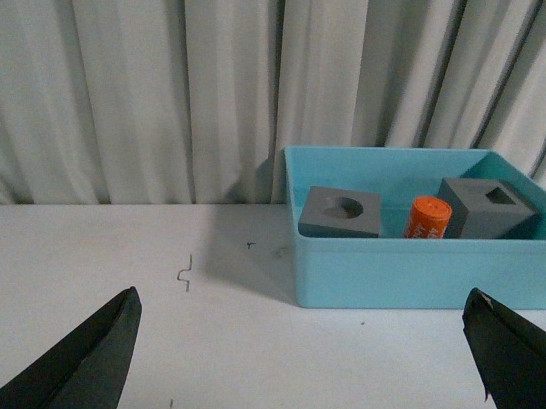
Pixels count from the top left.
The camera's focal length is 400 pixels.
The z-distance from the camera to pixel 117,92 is fifty-two centimetres.
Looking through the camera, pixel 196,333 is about forty-two centimetres away.
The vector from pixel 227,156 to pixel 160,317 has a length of twenty-five centimetres.
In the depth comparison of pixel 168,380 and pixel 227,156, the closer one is pixel 168,380.
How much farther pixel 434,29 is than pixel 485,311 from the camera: forty-one centimetres.
